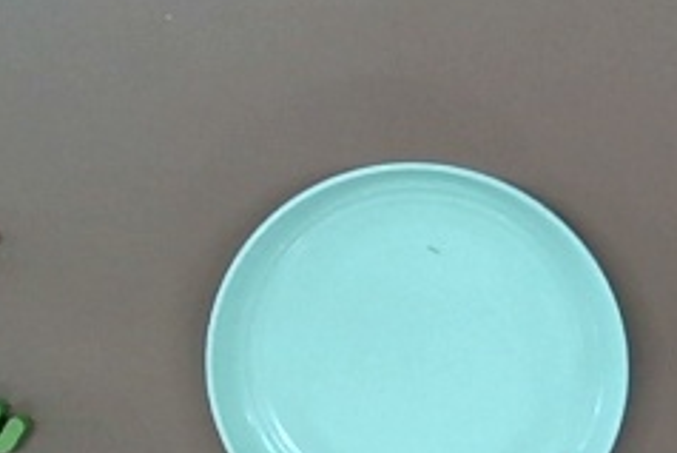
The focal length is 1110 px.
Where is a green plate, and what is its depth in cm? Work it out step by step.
Location: (419, 360)
Endpoints: (209, 366), (627, 366)
Size in the image = 627 - 209 = 418 px
Actual size: about 19.7 cm
Distance = focal length * actual size / size in the image = 1110 * 19.7 / 418 = 52.3 cm
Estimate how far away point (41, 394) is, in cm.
55.5
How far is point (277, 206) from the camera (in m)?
0.527
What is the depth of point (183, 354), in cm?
54.7
